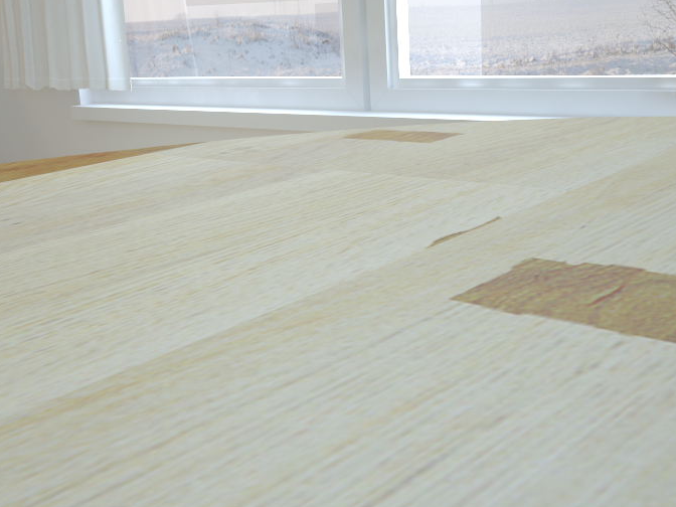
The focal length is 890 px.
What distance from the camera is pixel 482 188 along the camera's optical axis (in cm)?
50

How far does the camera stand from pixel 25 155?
374 centimetres

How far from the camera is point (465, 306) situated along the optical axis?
0.31 meters

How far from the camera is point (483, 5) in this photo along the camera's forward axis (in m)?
2.29

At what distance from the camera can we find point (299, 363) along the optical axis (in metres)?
0.27

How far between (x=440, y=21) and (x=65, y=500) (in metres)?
2.31

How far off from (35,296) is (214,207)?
160 millimetres

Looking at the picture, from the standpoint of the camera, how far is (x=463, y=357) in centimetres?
27

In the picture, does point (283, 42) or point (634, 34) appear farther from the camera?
point (283, 42)

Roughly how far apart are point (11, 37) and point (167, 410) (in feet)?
11.7

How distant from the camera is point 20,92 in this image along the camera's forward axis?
365 cm

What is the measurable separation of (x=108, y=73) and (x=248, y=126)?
2.13 feet

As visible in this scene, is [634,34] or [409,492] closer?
[409,492]

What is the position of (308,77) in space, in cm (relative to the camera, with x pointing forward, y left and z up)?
(273, 9, 54)

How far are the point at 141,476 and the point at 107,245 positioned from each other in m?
0.23

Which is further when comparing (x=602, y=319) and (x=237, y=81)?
(x=237, y=81)

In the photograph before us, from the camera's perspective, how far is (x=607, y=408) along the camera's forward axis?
0.23 m

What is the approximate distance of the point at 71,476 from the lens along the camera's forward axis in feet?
0.68

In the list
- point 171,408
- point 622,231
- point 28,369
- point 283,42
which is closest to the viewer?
point 171,408

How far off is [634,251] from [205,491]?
0.23 metres

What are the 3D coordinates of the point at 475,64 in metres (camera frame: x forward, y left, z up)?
(2.35, -0.36, 0.50)

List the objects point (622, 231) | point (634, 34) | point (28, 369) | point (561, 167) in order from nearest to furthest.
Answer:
point (28, 369), point (622, 231), point (561, 167), point (634, 34)

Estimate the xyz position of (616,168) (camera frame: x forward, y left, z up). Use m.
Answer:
(0.54, -0.17, 0.05)
